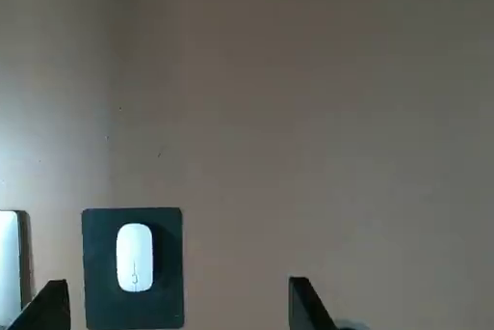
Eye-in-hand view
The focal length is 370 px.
Could you tell me how far to the left or right the white mouse is from the fingers? Roughly is fine. Tell me briefly.
Best guess: 10 cm left.

From the fingertips, how far forward (along the gripper axis) is the white mouse? Roughly is fine. Tell me briefly.
41 cm along the approach axis.

